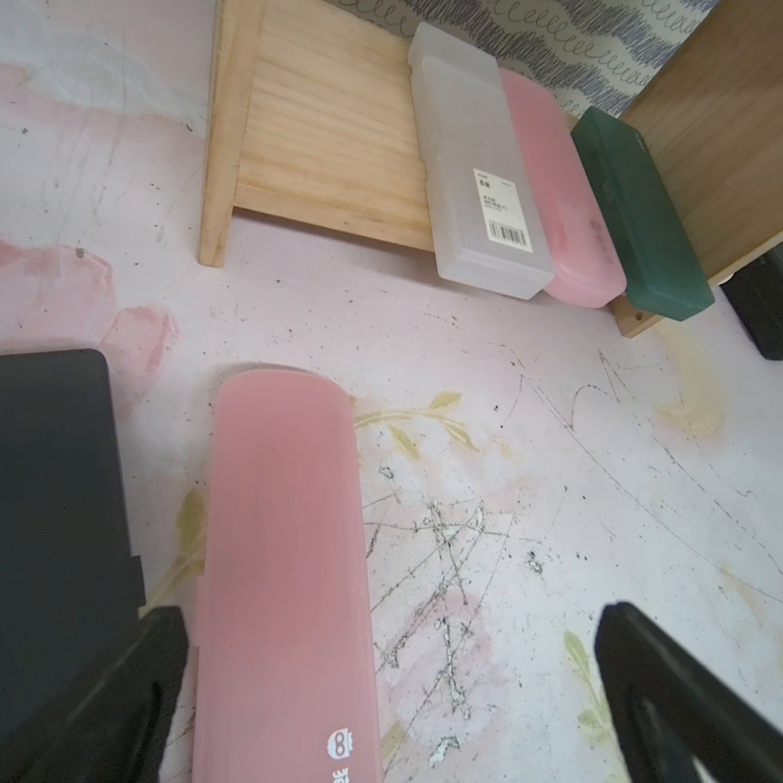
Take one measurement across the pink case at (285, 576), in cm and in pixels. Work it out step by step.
True span ~ 7.4 cm
Edges: (203, 576), (367, 576)
Span in the image = 367 - 203 = 164 px
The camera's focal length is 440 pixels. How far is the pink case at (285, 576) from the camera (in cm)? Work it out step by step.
Depth = focal length * true span / span in the image = 440 * 7.4 / 164 = 19.9 cm
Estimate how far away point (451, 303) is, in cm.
35.2
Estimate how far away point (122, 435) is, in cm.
21.2
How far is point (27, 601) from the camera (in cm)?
15.4
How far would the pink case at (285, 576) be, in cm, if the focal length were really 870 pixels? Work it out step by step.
Depth = focal length * true span / span in the image = 870 * 7.4 / 164 = 39.3 cm
